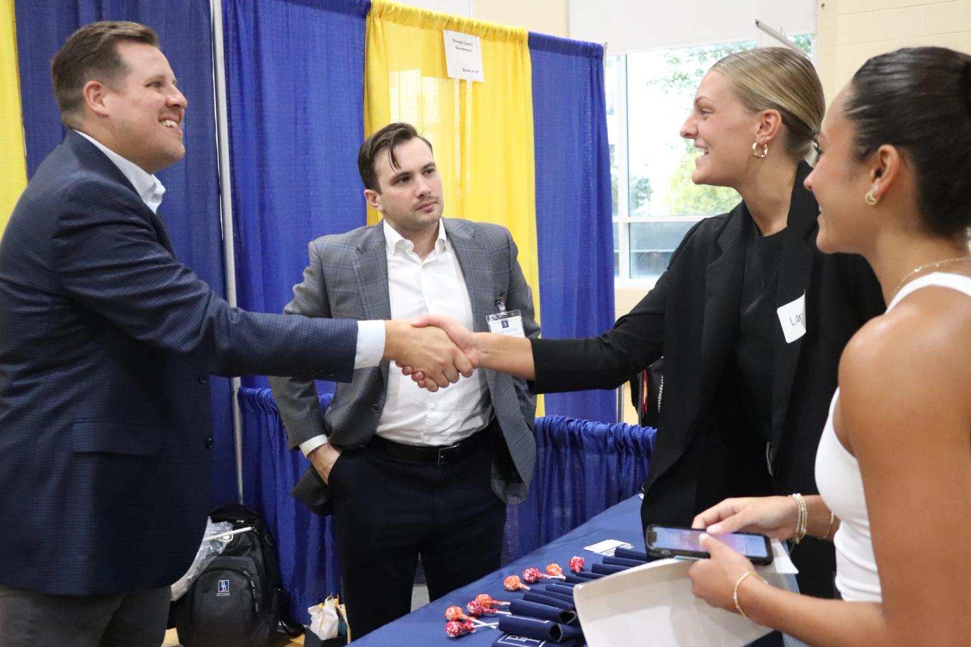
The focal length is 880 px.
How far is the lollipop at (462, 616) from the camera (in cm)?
183.7
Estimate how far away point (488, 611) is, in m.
1.880
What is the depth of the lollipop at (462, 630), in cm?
178.0
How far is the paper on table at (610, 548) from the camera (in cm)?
234.2
